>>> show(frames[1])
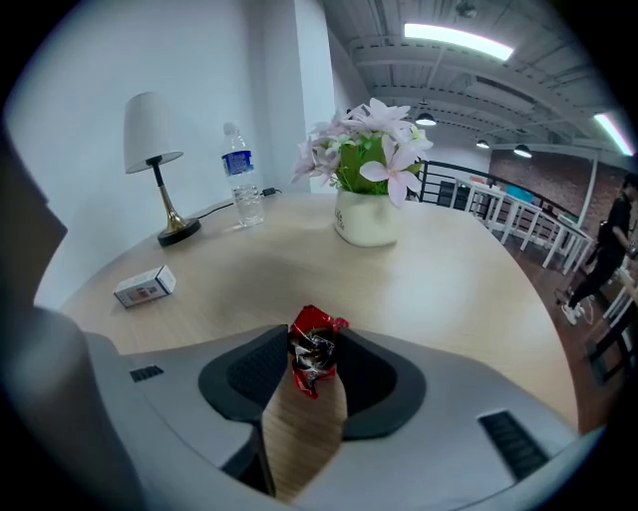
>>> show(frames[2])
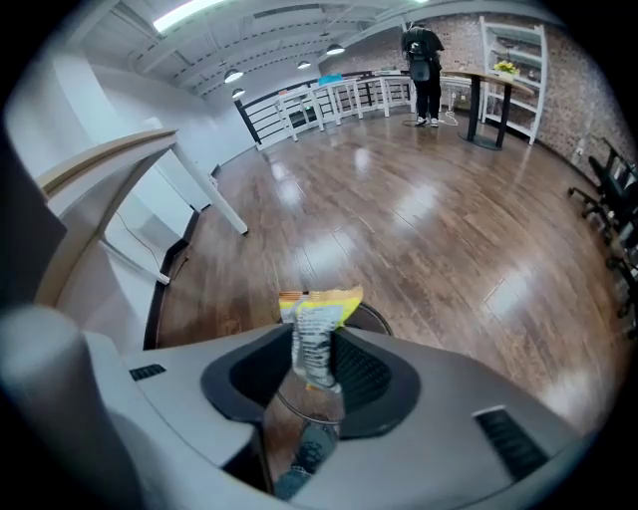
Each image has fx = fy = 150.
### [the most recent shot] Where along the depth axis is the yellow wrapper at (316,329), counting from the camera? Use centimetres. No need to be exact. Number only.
10

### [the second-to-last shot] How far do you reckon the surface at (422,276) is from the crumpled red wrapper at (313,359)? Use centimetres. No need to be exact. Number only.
16

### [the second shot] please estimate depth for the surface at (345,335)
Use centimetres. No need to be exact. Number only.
9

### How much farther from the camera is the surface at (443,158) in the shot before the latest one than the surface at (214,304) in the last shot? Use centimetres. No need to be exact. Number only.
309

